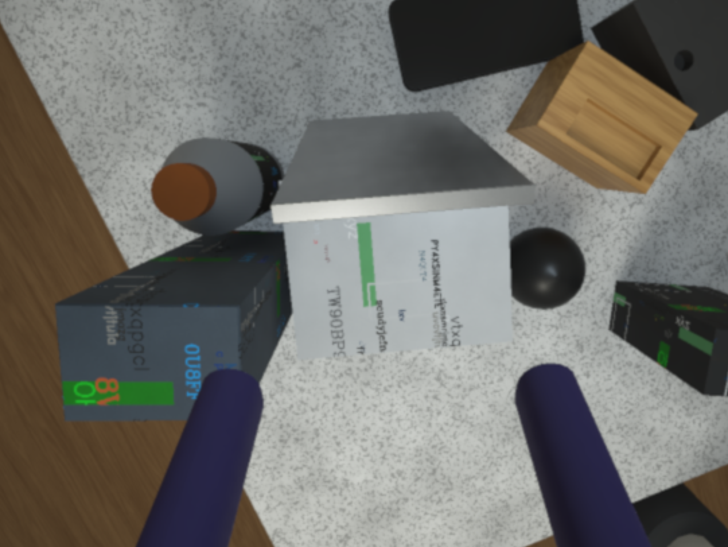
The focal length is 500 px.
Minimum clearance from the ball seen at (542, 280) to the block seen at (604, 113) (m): 0.049
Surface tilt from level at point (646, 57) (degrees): 90
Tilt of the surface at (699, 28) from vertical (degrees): 90
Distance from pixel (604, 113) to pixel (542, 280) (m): 0.127
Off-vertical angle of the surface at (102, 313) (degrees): 89
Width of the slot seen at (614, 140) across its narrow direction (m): 0.028
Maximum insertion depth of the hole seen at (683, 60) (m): 0.011
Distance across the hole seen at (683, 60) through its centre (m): 0.014
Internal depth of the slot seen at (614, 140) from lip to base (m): 0.007
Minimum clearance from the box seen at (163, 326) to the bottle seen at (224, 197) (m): 0.012
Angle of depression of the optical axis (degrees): 77
